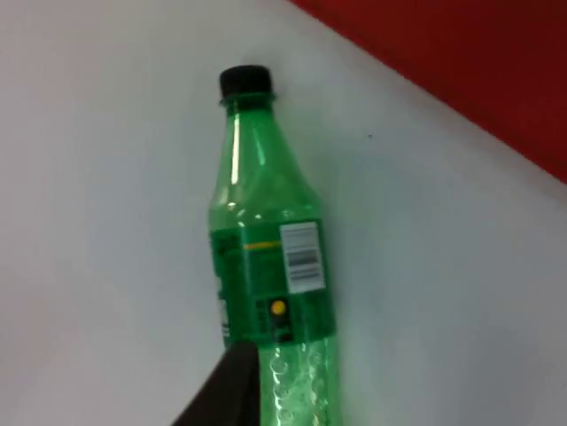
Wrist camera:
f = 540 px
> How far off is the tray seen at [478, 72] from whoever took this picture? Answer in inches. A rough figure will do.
12 inches
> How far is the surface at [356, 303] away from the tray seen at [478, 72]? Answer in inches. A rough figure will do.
6 inches
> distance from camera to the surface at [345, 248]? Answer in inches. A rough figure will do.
13 inches
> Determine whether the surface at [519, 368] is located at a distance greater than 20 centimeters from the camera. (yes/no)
yes
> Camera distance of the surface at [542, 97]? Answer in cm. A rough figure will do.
31 centimeters
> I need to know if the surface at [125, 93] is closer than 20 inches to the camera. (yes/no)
yes
